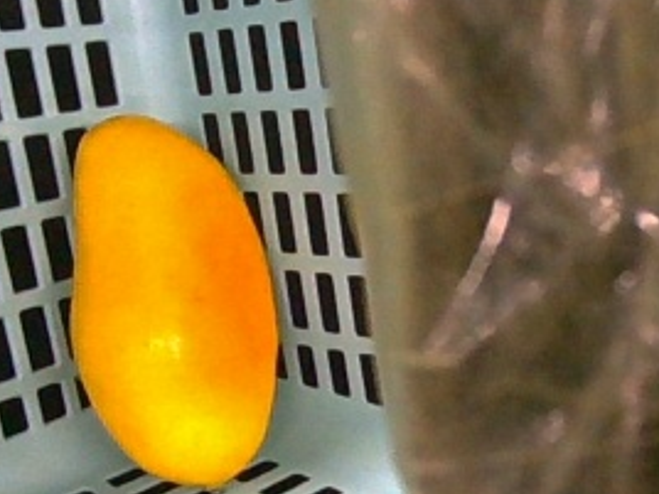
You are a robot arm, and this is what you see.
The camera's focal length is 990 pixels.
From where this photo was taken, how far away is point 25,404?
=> about 0.336 metres
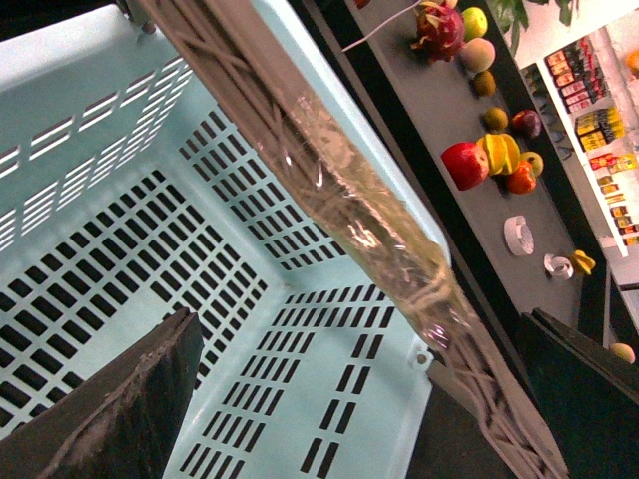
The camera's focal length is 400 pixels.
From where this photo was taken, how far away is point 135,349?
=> about 0.079 metres
